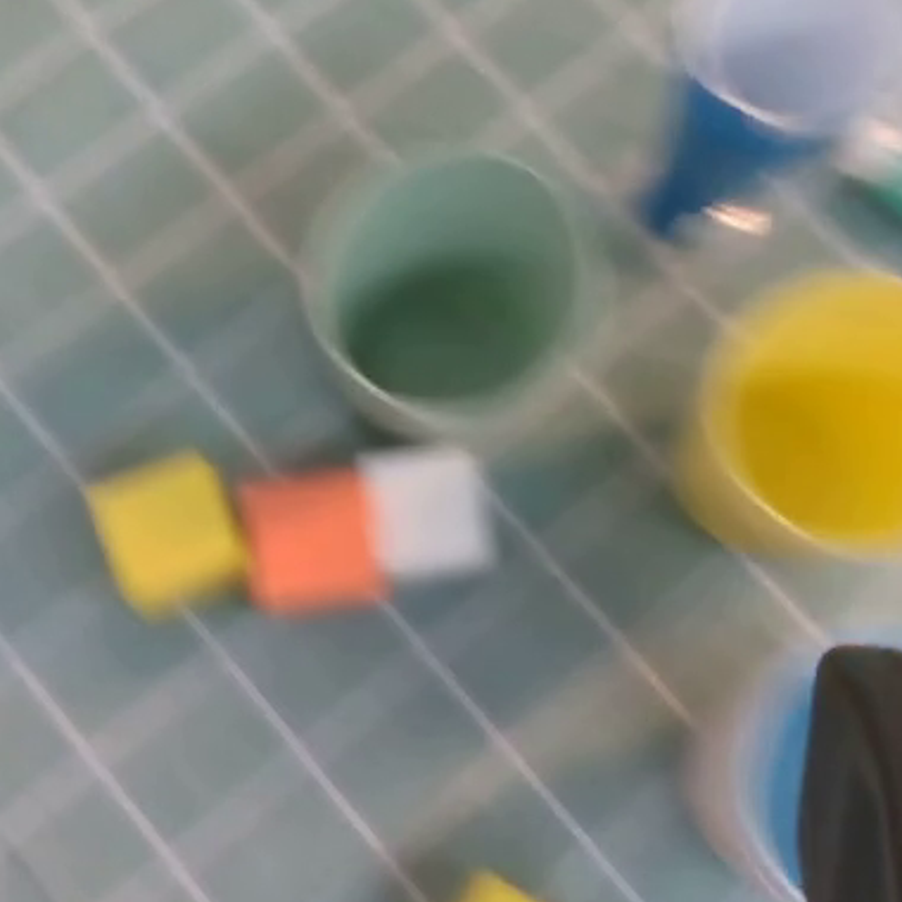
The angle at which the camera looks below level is 73°.
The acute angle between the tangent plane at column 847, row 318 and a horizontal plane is 88°.
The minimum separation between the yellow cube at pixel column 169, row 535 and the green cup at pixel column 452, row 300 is 4.4 cm.
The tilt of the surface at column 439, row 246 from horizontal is 86°.
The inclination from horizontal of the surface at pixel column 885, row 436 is 80°.
